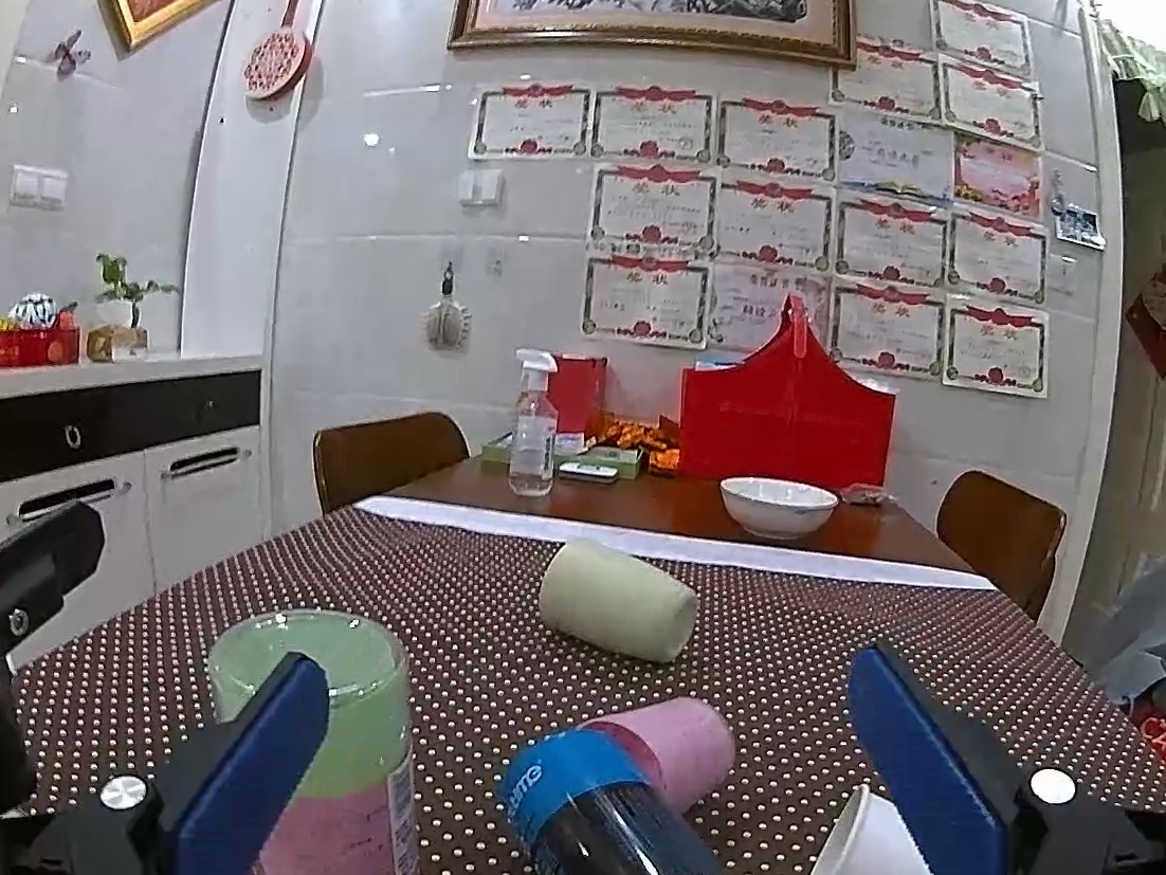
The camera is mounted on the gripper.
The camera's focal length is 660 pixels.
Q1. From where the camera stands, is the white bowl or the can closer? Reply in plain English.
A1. The can is nearer the lens.

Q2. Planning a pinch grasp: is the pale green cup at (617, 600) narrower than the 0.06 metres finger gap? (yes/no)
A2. no

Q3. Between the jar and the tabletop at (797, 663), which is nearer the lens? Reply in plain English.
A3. That would be the jar.

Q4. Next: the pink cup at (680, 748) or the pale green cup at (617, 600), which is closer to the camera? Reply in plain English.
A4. It's the pink cup.

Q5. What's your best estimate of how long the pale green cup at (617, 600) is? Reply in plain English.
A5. About 0.119 metres.

